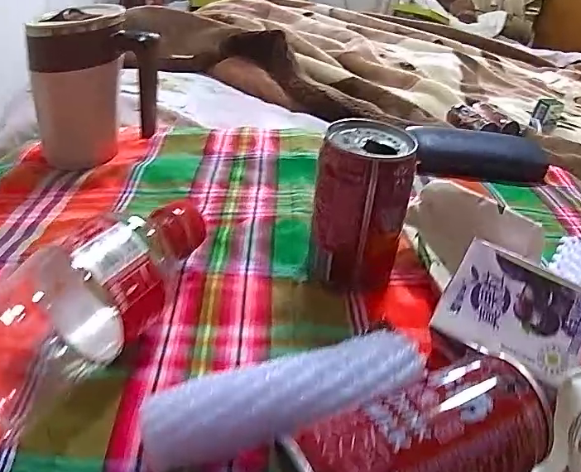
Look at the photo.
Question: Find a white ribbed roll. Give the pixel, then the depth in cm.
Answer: [281, 395], 17.4 cm

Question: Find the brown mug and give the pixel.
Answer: [79, 97]

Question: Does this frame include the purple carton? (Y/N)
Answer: Y

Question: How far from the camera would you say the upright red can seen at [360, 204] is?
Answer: 25.2 cm

